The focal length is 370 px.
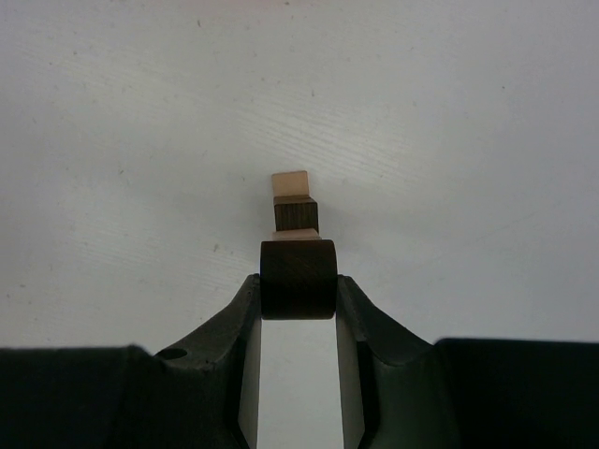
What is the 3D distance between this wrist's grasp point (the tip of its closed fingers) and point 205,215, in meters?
0.19

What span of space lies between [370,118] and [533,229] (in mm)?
191

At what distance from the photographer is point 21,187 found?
0.30 metres

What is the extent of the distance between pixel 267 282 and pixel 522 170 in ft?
0.98

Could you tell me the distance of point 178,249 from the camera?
322mm

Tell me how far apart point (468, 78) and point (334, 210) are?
164 mm

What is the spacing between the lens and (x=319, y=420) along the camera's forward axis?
14.34 inches

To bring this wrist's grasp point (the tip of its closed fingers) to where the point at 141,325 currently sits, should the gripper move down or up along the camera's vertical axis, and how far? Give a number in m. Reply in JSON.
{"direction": "down", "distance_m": 0.069}

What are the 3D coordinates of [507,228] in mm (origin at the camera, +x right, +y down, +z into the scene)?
(190, -2, 346)

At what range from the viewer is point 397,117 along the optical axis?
31.8 cm

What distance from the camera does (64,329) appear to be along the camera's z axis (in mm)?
325

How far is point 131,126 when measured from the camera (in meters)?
0.30

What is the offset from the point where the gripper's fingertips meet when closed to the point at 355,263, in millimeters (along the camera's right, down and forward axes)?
(46, 12, 190)

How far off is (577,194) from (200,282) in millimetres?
361

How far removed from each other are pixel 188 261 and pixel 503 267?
11.63 inches

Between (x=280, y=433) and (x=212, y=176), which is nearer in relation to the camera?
(x=212, y=176)

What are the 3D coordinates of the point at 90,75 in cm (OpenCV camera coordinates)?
(-17.3, -12.4, 29.0)

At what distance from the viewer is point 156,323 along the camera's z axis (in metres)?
0.33

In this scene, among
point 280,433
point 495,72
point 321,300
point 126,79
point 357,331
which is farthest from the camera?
point 280,433

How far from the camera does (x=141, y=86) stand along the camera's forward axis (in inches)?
11.62

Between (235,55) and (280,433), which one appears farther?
(280,433)

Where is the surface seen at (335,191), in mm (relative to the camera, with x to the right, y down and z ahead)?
(25, -34, 325)

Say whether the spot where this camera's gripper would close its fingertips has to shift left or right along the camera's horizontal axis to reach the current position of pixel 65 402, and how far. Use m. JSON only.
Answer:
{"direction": "left", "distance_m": 0.020}

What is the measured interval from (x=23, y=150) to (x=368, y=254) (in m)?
0.30

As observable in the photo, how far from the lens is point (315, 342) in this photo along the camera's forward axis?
34.9 cm

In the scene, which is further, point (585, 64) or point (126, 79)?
point (585, 64)

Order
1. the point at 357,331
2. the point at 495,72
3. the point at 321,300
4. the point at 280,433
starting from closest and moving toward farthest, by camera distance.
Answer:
the point at 357,331
the point at 321,300
the point at 495,72
the point at 280,433
